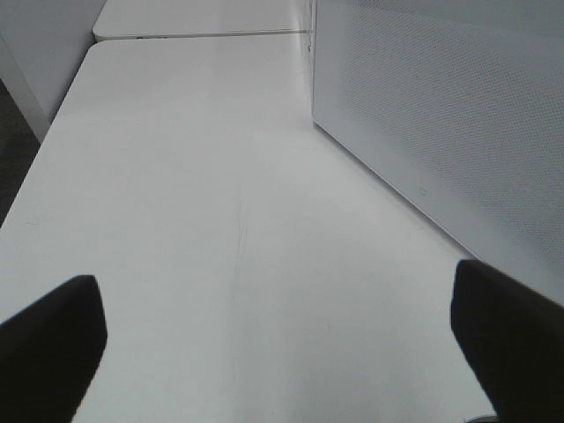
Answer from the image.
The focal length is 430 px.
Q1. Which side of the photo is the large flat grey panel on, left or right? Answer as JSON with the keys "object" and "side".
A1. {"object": "grey panel", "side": "right"}

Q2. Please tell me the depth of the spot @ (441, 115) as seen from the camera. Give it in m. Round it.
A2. 0.36

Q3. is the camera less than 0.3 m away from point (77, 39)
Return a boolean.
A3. false

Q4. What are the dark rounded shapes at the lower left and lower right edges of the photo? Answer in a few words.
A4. Black gripper fingers

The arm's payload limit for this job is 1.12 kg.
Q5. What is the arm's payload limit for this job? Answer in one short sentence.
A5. The payload limit is 1.12 kg.

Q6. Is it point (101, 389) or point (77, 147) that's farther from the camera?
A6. point (77, 147)

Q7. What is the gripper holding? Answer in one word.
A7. Nothing

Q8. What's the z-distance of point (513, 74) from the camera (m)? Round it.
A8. 0.30

